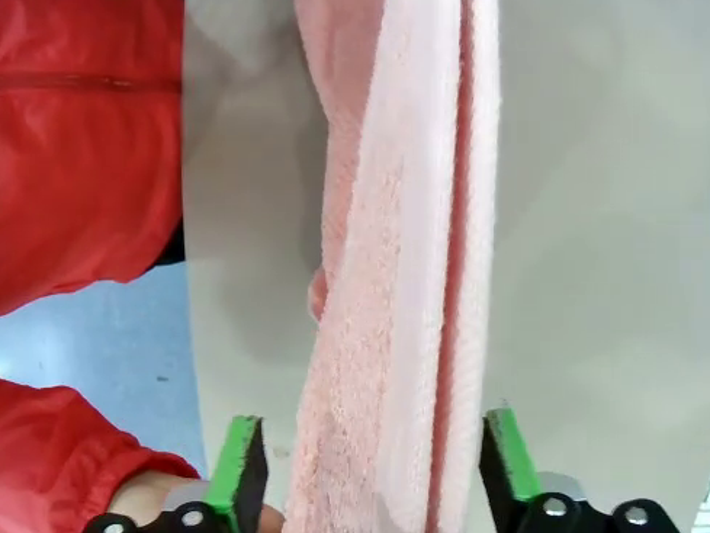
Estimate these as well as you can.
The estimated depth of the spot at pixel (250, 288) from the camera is 54.9 centimeters.
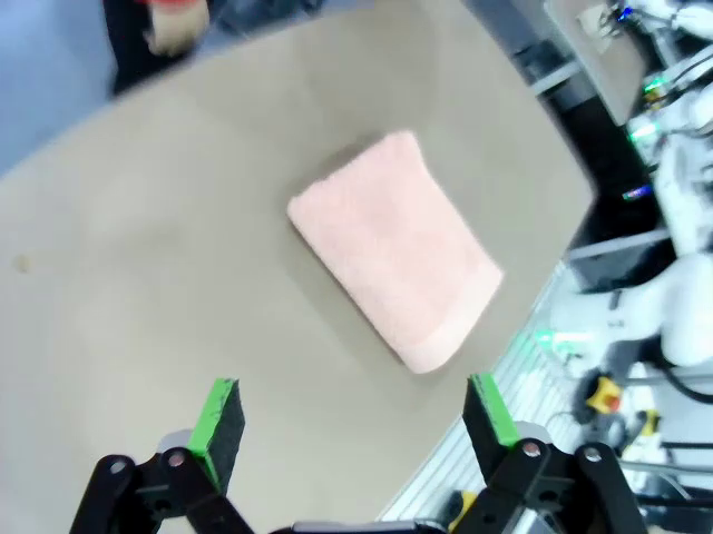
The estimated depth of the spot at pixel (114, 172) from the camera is 37.8 centimeters.
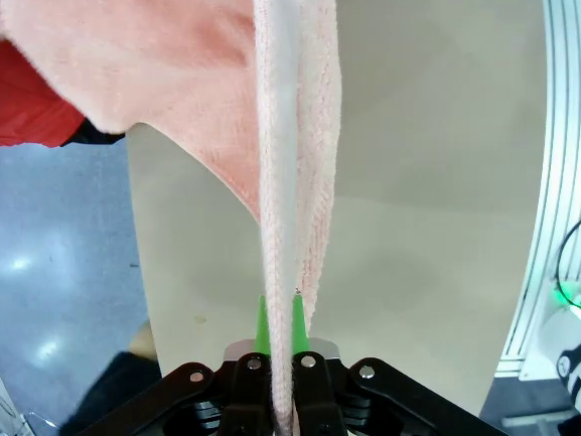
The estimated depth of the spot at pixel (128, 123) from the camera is 47.5 centimeters.
